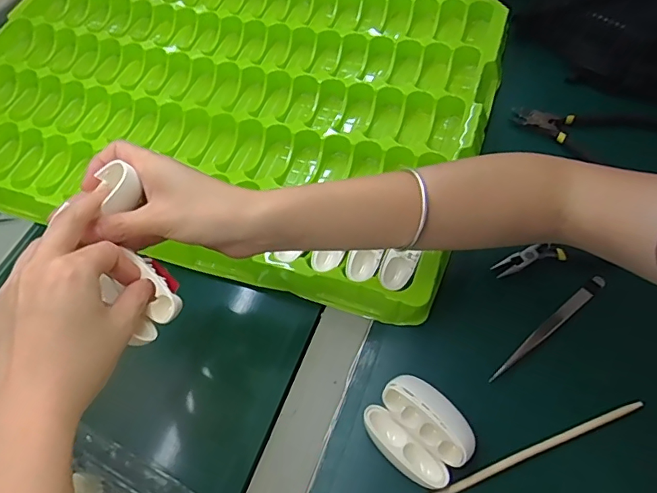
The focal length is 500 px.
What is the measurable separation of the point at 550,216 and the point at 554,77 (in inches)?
10.77

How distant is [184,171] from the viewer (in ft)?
1.030

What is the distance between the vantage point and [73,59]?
608mm

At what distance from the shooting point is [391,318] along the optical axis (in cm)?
39.4

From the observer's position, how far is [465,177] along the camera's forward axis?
329 mm

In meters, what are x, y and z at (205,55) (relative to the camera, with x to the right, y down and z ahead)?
(-0.141, -0.219, 0.566)

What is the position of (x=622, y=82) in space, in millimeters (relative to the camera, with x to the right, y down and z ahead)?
(290, -162, 489)

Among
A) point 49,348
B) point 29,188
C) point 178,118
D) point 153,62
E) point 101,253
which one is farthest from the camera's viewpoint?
point 153,62

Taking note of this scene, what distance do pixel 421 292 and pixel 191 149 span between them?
0.962ft

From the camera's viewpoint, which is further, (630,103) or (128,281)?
(630,103)

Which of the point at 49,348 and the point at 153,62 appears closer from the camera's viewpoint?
the point at 49,348

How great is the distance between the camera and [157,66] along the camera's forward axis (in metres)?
0.587

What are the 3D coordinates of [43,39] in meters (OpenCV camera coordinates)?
(-0.349, -0.253, 0.606)

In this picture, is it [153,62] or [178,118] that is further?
[153,62]

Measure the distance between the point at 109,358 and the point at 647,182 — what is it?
0.329 m

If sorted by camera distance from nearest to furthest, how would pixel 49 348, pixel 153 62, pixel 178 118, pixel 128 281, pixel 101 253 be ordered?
1. pixel 49 348
2. pixel 101 253
3. pixel 128 281
4. pixel 178 118
5. pixel 153 62

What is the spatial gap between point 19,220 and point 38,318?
0.305 m

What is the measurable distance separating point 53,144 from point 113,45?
0.535ft

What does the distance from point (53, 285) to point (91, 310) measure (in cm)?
2.1

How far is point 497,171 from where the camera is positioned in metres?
0.329

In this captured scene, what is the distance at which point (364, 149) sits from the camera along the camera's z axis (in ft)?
1.569

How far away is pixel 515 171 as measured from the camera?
12.96 inches

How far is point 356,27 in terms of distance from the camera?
607mm
